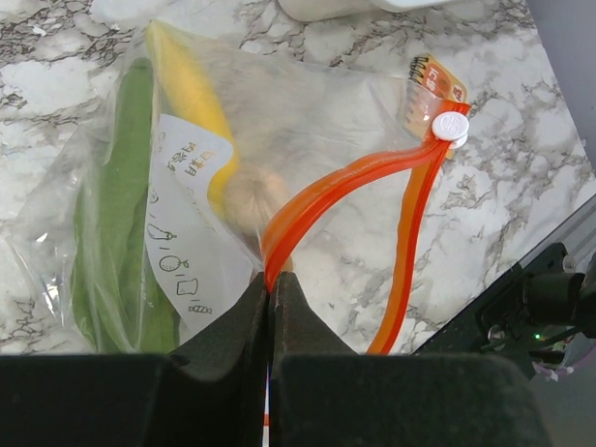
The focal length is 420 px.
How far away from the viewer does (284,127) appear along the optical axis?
1.314 feet

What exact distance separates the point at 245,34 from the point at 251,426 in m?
0.388

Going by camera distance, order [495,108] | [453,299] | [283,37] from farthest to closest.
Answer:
[495,108], [453,299], [283,37]

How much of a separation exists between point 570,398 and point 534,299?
16.0cm

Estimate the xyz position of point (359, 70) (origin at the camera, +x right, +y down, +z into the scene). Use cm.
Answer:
(6.6, -16.5, 45.3)

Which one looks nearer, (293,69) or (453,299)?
(293,69)

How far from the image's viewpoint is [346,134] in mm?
435

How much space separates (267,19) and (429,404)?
1.421ft

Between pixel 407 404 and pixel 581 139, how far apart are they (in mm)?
814

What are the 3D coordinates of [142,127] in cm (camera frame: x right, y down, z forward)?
(-11.4, -7.1, 30.7)

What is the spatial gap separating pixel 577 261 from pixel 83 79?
0.650 meters

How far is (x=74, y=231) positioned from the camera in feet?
0.998

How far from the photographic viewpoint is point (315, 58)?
428 millimetres

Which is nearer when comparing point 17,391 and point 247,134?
point 17,391

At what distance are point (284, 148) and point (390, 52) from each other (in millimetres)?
189

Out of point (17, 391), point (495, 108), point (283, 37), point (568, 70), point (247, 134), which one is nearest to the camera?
point (17, 391)

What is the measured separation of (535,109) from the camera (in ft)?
1.964

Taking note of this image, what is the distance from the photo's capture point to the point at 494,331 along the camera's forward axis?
0.487 metres

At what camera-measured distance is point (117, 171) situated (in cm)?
30.5

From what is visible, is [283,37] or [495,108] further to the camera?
[495,108]

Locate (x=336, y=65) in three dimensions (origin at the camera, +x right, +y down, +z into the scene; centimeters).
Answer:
(4.0, -16.5, 44.0)

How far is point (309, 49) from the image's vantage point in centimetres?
42.5

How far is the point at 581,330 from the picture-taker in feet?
1.506
